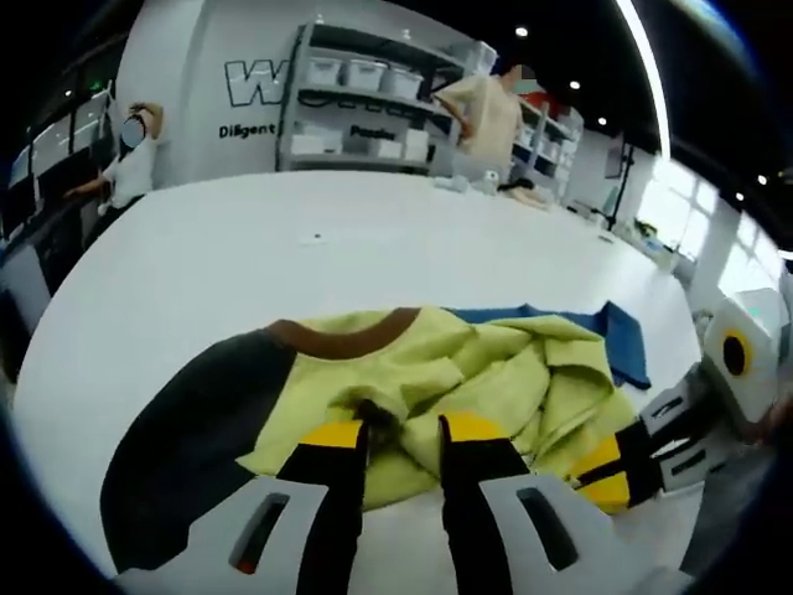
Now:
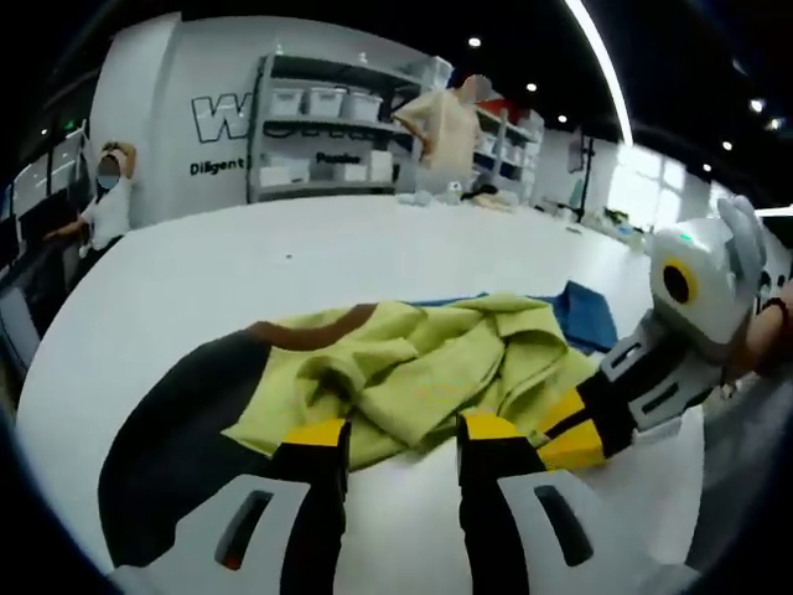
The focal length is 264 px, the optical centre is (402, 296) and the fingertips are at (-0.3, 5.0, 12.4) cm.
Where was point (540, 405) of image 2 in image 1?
[577, 448]
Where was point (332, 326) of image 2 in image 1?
[368, 333]
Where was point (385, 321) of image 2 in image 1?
[432, 337]
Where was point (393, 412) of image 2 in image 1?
[432, 445]
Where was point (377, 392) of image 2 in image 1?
[418, 423]
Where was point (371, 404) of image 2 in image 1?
[412, 437]
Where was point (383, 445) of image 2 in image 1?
[420, 481]
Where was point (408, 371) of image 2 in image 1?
[452, 401]
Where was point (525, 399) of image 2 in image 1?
[564, 440]
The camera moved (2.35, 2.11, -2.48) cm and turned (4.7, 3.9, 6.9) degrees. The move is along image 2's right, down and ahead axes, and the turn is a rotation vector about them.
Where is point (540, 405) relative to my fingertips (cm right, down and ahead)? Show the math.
Match in image 1: (577, 448)
Lens distortion: too large to triangulate
Depth by eye ≈ 16.2 cm
Right of the camera ≈ 10.2 cm
Down from the camera ≈ 8.0 cm
From the fingertips = (right, down, depth) - fingertips = (10.2, 8.0, 16.2) - (-0.3, 5.0, 12.4) = (10.5, 3.0, 3.8) cm
Between the fingers? no
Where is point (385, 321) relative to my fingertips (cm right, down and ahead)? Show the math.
Match in image 1: (432, 337)
Lens distortion: small
With the camera's turn undone = (432, 337) rotated by (-4.7, -3.9, -6.9) degrees = (420, 356)
Disparity in x = 420 - 385 = 35 px
Pixels from centre = 420 - 402 = 18 px
Depth = (focal length · move right - pixels from centre · move ahead) / disparity = (264 · 2.35 - 18 · (-2.48)) / 35 = (620.4 - (-44.64)) / 35 = 665.04 / 35 = 19.0 cm
Right of the camera = (x - centre x) · depth / focal length = (385 - 402) · 19.0 / 264 = -1.2 cm
Down from the camera = (y - centre y) · depth / focal length = (321 - 296) · 19.0 / 264 = 1.8 cm
From the fingertips = (right, down, depth) - fingertips = (-1.2, 1.8, 19.0) - (-0.3, 5.0, 12.4) = (-0.9, -3.2, 6.6) cm
Between the fingers? no
